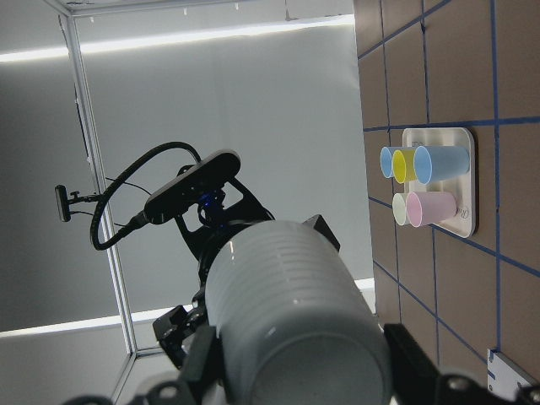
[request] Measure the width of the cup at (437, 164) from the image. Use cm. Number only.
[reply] 6.5
